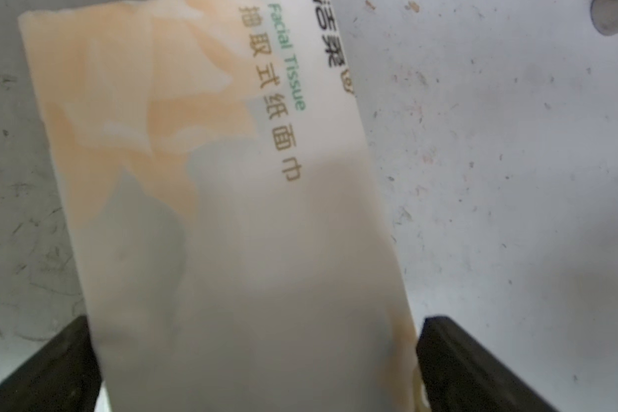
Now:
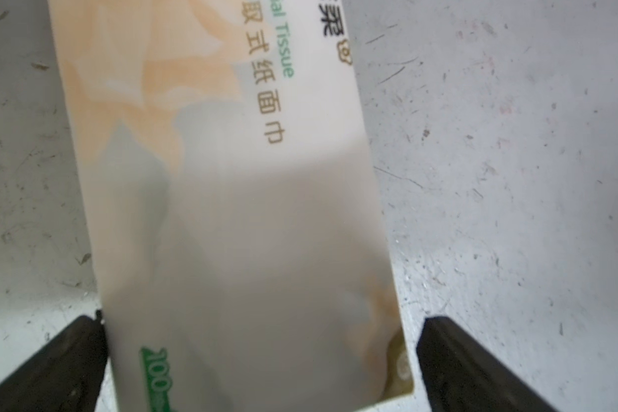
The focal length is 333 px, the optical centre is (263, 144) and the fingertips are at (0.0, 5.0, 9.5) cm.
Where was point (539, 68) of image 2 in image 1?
[462, 126]
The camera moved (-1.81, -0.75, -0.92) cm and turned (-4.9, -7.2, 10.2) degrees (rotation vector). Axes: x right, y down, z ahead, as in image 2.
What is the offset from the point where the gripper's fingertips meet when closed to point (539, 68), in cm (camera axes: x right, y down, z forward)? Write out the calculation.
Same point in image 1: (462, 126)
Lens distortion: small
With the camera's turn undone = (462, 126) rotated by (4.9, 7.2, -10.2) degrees = (517, 52)
Shift in x = 517 - 539 = -22 px
Pixels from centre = 517 - 263 = 254 px
Depth = (focal length * move right - pixels from centre * move ahead) / shift = (333 * (-1.81) - 254 * (-0.92)) / (-22) = (-602.73 - (-233.68)) / (-22) = -369.05 / (-22) = 16.8 cm
Right of the camera ~ 13.9 cm
Down from the camera ~ -3.6 cm
From the fingertips = (right, down, depth) - fingertips = (13.9, -3.6, 16.8) - (0.0, 5.0, 9.5) = (13.9, -8.6, 7.3) cm
Is that point where the fingertips would close? no
